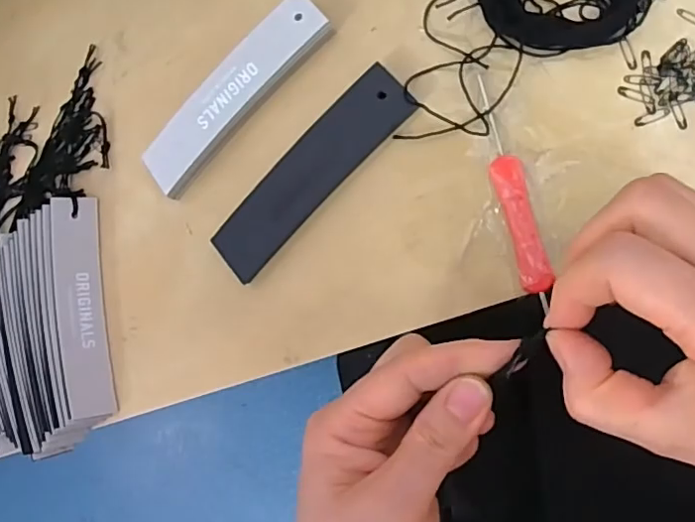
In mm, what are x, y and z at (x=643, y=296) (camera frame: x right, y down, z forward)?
(87, 11, 165)

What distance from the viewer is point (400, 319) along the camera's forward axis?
0.30 m

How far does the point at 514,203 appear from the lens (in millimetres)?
276

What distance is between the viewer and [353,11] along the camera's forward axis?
1.032ft

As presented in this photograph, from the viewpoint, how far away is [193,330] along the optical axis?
0.34 meters

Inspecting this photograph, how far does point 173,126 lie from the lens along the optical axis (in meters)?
0.33

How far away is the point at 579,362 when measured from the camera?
0.19 m

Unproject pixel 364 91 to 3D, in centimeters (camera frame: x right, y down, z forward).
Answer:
(0.5, -8.4, 30.1)

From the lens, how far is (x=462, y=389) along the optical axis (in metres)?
0.22

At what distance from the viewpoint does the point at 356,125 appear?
30.3 cm

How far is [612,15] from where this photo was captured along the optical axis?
264mm

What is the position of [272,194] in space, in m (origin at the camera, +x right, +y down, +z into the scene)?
(-0.040, -0.034, 0.315)
